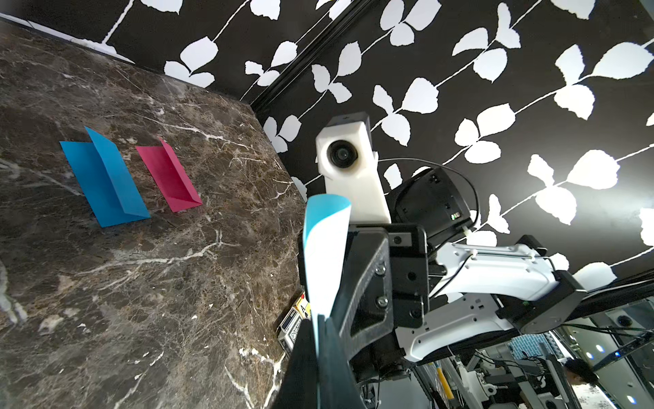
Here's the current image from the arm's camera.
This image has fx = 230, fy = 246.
Looking at this photo, what's the depth of the blue sheet near x=106, y=177 in centimetres? Leave out the unit.
31.1
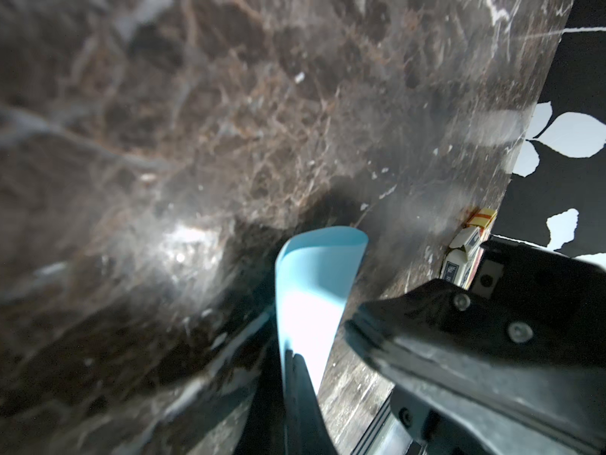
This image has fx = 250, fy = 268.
Looking at this photo, what's the depth of the point at x=26, y=239 in centimetres? Leave out the unit.
3.6
